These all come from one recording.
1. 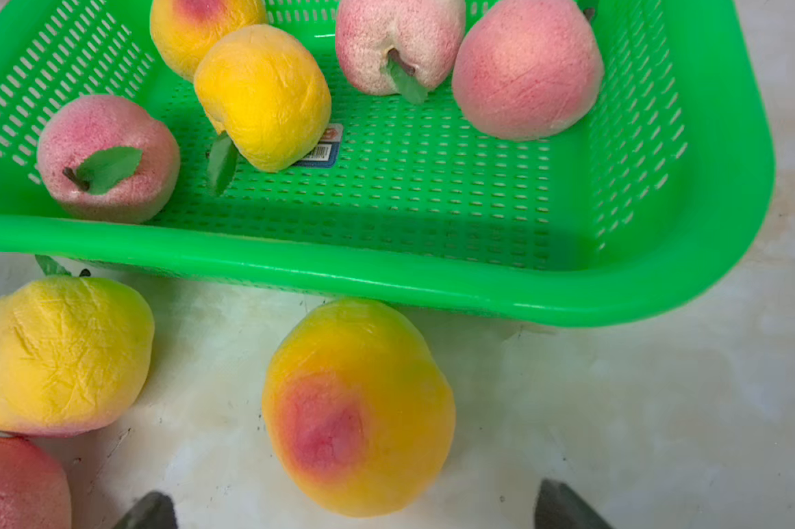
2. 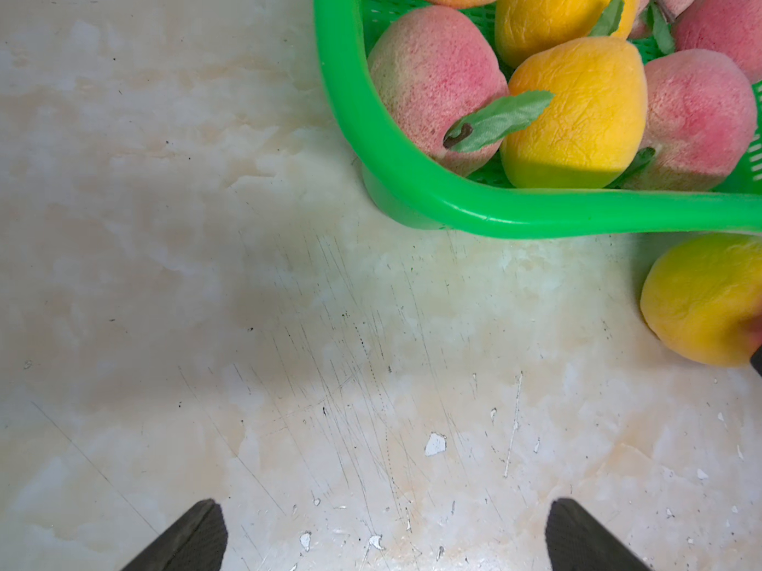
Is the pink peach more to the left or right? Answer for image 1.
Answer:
Right
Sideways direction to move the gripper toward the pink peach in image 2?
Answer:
Right
